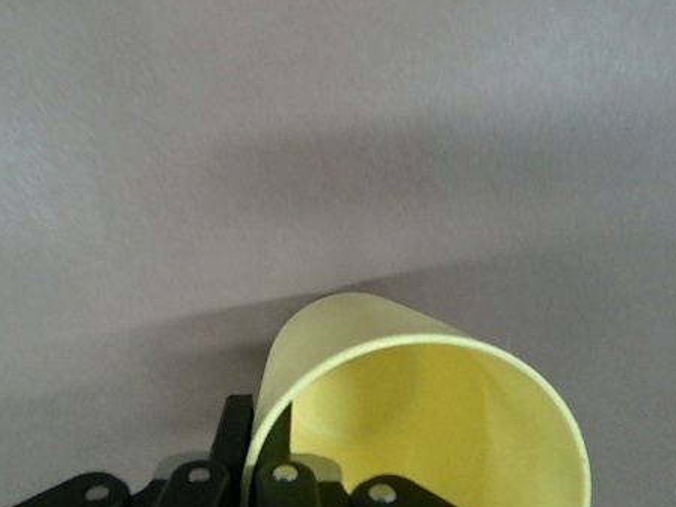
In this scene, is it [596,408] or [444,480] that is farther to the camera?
[596,408]

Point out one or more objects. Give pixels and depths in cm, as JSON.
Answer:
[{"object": "cup", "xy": [438, 445], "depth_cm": 19.1}]

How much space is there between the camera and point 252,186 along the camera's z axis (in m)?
0.202

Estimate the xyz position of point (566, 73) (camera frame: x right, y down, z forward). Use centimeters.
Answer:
(8.2, -6.5, 21.4)

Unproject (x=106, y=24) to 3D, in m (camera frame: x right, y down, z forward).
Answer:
(-0.077, -0.076, 0.186)

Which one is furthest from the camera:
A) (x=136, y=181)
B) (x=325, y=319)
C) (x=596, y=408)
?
(x=596, y=408)

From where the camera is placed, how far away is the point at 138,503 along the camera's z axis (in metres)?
0.115

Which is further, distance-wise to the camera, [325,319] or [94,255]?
[94,255]

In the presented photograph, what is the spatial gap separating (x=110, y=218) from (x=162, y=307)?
3.6 cm

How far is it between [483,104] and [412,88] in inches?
1.05

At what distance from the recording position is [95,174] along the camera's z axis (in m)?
0.192

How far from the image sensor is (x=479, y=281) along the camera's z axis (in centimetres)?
22.0

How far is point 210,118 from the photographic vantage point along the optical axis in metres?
0.196

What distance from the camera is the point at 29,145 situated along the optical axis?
7.38 inches

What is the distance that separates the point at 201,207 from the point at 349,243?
0.176 feet

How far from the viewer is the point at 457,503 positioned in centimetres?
17.4

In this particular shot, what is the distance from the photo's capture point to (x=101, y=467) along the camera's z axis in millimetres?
207

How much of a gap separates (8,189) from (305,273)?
10.6 centimetres
